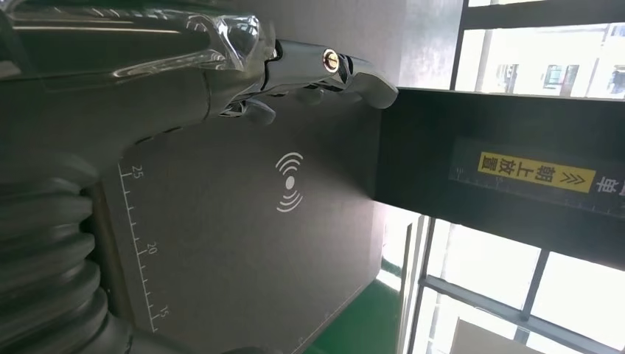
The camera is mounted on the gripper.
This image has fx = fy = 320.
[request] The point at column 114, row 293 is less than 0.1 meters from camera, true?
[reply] no
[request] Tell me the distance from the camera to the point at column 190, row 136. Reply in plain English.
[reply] The camera sees the point at column 190, row 136 at a depth of 0.209 meters.
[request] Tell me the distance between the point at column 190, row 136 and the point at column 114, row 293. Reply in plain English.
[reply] The Euclidean distance from the point at column 190, row 136 to the point at column 114, row 293 measures 0.105 meters.
